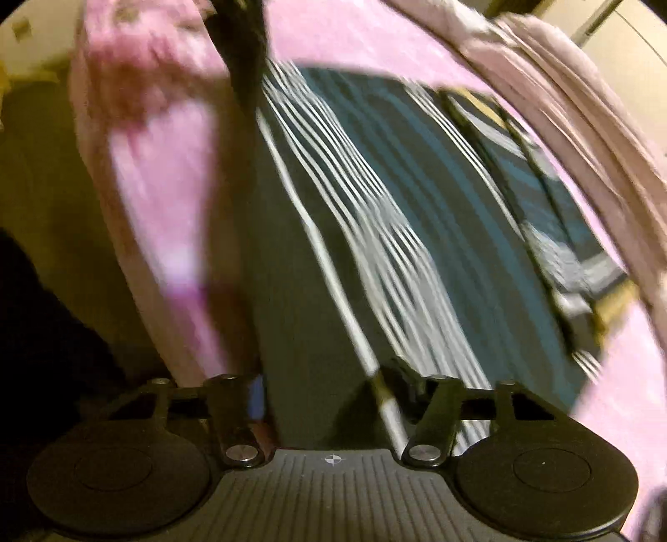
<question>Tell me the distance between point (366, 53) and point (493, 274). Measure in centimeters.</question>
<answer>roughly 37.4 centimetres</answer>
<question>Depth ordering question: point (163, 406) in front of point (402, 169) relative to the camera?</question>
<answer>yes</answer>
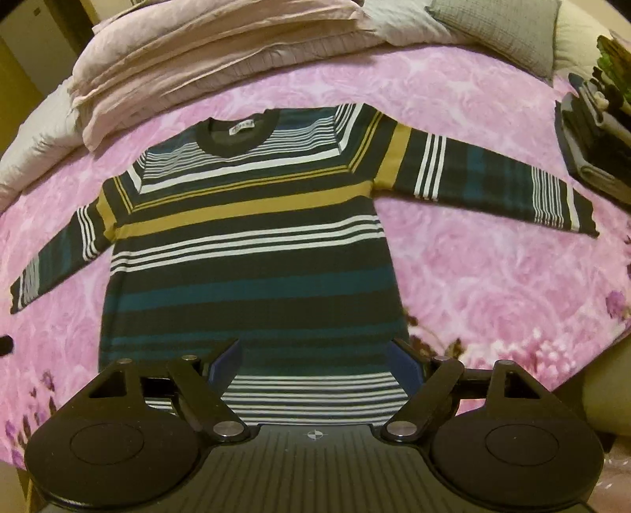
<question>Tell me the distance between point (267, 134) and point (300, 309). Measure in centimeters.</question>
<answer>roughly 31.6 centimetres</answer>
<question>Depth ordering question: point (267, 134) in front of point (300, 309) relative to the camera?</question>
<answer>no</answer>
